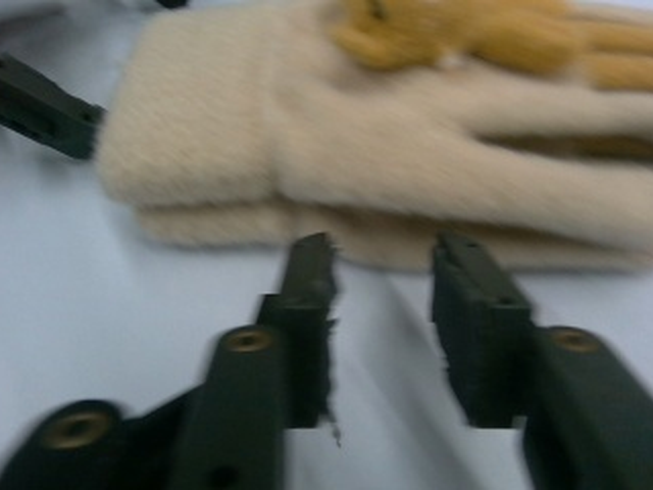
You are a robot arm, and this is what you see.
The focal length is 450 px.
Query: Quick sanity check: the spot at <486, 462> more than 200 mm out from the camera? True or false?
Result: false
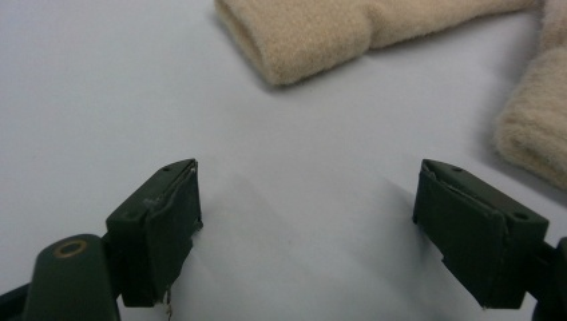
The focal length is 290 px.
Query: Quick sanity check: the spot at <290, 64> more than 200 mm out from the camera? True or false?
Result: false
